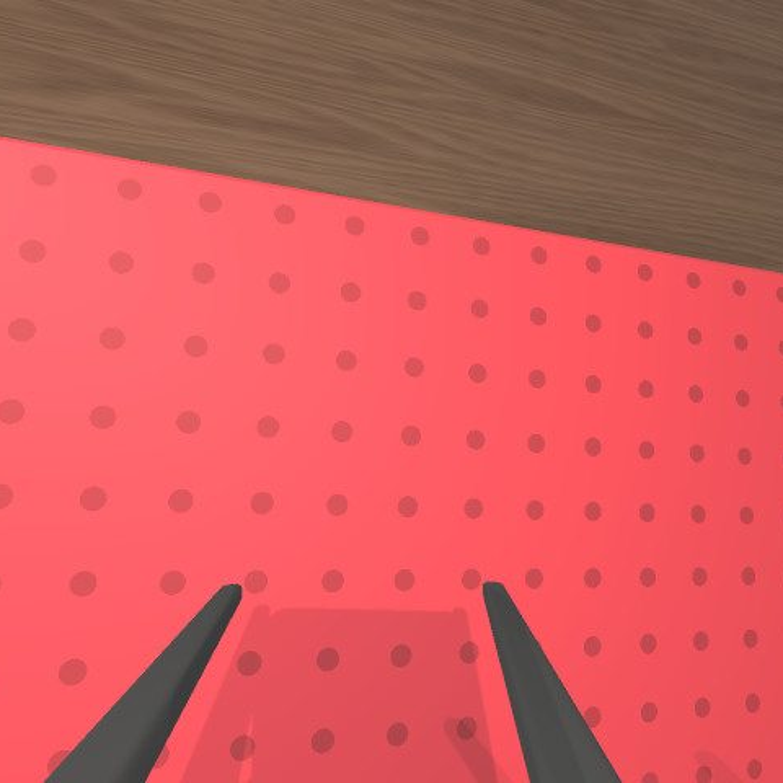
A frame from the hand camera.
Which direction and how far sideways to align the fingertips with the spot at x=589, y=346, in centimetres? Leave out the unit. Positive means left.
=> -7.4
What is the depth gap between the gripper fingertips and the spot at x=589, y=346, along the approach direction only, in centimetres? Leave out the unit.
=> 8.9
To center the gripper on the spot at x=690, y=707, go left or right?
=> right
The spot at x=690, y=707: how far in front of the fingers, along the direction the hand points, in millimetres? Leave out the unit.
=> 63
